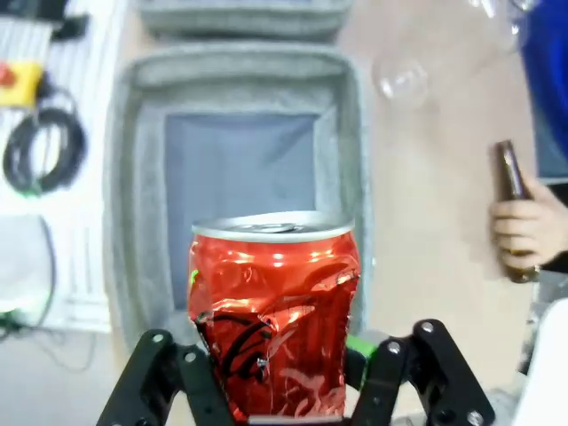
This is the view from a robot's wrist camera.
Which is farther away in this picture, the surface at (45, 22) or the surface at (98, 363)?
the surface at (98, 363)
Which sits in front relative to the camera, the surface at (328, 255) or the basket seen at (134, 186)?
the surface at (328, 255)
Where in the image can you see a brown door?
brown door not visible
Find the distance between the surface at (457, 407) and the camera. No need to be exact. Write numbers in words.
seven centimetres
